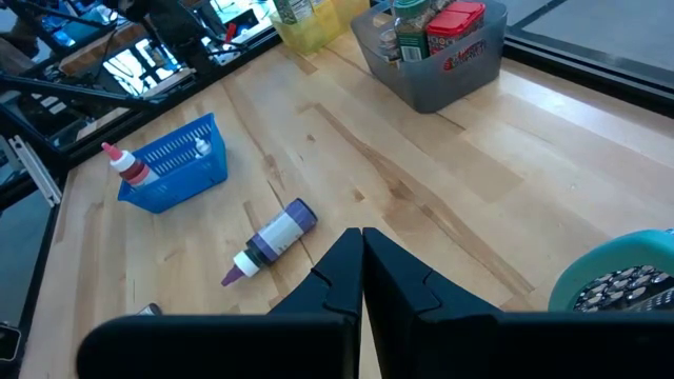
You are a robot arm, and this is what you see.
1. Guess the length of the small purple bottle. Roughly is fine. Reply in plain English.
Roughly 5 in.
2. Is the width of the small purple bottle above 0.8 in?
yes
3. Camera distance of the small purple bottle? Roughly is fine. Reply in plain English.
14 in.
